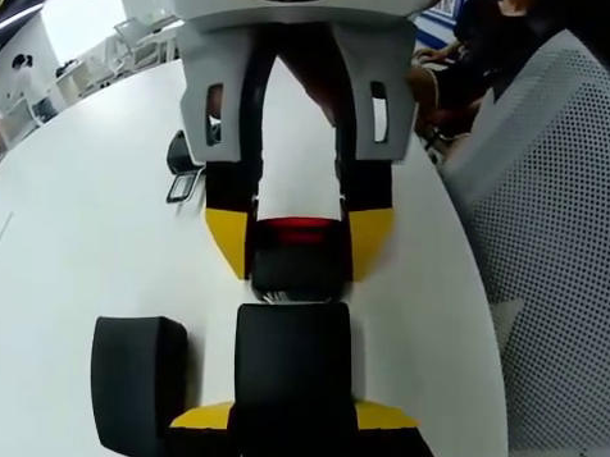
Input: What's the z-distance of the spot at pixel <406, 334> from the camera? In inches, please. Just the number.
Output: 5.3
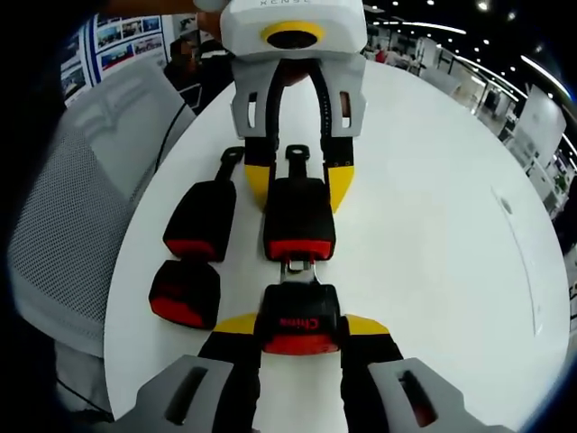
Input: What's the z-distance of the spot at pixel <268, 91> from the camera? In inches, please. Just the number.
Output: 4.4
